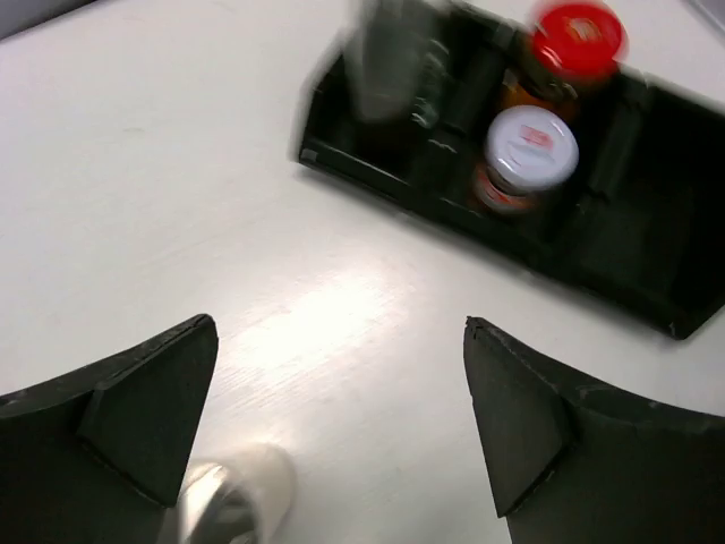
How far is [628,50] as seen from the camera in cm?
47.5

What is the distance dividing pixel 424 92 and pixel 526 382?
13.76 inches

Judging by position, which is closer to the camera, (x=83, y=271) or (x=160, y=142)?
(x=83, y=271)

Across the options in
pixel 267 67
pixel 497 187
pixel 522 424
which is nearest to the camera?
pixel 522 424

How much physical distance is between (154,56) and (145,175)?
0.463ft

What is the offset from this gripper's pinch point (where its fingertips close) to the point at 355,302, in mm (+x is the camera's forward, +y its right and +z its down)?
(243, 6, 6)

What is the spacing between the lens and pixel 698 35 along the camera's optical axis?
0.481m

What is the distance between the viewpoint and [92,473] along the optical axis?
8.0cm

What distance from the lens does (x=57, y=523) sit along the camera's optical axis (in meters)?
0.074

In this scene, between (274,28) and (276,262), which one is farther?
(274,28)

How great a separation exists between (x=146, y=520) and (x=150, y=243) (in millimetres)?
346

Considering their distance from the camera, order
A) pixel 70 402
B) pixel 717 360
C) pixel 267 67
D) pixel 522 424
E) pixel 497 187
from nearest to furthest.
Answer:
1. pixel 70 402
2. pixel 522 424
3. pixel 497 187
4. pixel 717 360
5. pixel 267 67

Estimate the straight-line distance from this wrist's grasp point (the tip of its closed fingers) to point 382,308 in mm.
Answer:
244

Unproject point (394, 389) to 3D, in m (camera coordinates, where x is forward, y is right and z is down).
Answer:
(0.371, 0.034, 0.094)

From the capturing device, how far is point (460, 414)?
366mm

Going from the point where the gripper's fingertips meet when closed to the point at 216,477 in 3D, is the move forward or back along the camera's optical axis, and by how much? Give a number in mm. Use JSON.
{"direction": "forward", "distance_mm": 63}

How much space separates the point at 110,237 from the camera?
0.407 metres

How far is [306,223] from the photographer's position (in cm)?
41.3

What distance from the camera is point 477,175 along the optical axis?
36.0 cm

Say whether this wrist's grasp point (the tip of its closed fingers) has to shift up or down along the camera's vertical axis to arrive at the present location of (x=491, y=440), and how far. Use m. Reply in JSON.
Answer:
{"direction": "down", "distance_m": 0.027}

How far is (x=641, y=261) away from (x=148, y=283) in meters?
0.447

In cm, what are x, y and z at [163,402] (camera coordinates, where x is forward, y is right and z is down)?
(10.9, -4.7, 3.1)

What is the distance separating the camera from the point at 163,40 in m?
0.471

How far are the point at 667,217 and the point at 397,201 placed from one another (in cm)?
26.0

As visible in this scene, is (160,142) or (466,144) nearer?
(466,144)

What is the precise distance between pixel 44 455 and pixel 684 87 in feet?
1.972

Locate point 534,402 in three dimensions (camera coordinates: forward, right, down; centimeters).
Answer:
(9.0, 3.7, 2.6)
